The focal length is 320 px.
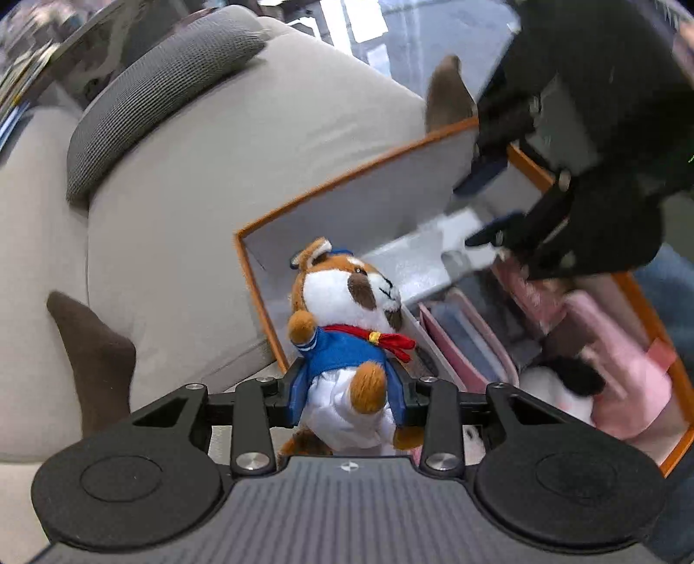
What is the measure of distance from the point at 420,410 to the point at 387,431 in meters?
0.033

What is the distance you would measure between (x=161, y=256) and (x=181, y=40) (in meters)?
0.494

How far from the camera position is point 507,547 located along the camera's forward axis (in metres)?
0.036

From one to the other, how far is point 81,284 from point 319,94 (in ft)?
1.604

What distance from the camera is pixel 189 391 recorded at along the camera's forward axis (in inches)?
3.43

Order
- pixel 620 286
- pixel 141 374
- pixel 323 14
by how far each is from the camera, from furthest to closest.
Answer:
pixel 323 14 → pixel 141 374 → pixel 620 286

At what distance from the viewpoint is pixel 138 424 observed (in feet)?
0.220

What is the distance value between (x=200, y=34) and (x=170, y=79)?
119 millimetres

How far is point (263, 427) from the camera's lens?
0.075 m

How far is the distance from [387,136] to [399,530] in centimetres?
40.7

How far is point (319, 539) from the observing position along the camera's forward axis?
0.041 m

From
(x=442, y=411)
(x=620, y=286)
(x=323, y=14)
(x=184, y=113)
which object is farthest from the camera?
(x=323, y=14)

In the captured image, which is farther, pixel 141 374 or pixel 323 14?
pixel 323 14

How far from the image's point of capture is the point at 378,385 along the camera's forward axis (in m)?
0.118

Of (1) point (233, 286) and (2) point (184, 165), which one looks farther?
(2) point (184, 165)

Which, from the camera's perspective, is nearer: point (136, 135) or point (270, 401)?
point (270, 401)

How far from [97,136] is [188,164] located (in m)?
0.295

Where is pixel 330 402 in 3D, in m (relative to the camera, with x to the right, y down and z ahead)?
(-0.008, 0.043, 0.122)

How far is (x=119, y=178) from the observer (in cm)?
48.0

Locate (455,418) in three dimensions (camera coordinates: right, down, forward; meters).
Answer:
(0.028, 0.033, 0.078)

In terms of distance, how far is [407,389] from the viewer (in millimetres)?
104

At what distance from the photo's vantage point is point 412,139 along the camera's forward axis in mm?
365

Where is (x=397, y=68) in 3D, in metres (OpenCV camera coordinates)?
(0.190, -0.900, 1.065)
